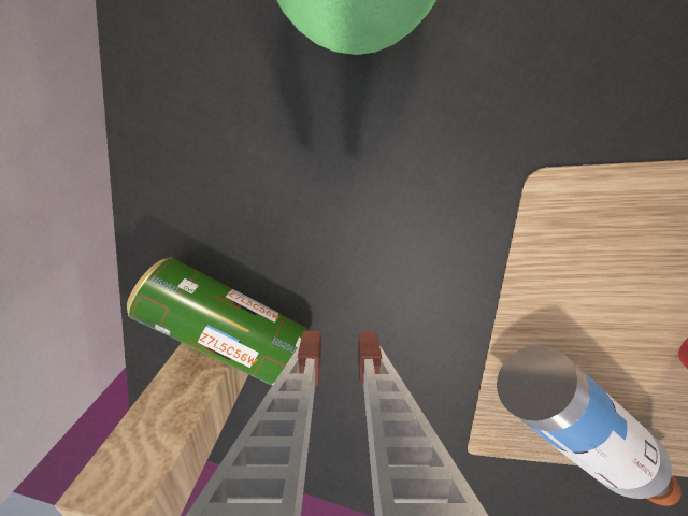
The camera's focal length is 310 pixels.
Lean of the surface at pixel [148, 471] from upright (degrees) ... 0
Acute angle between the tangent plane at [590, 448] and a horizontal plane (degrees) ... 3
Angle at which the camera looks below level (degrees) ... 57
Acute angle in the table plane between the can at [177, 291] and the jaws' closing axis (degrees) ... 29
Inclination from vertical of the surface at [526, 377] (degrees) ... 0
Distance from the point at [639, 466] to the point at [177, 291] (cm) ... 35
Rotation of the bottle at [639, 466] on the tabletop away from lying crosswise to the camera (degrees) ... 40
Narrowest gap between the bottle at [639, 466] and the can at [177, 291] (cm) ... 15
